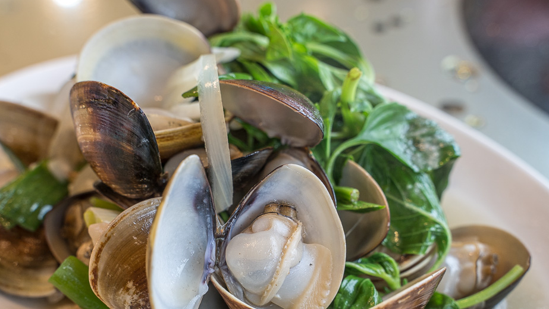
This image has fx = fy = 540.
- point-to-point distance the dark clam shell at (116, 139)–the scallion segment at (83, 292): 4.7 centimetres.
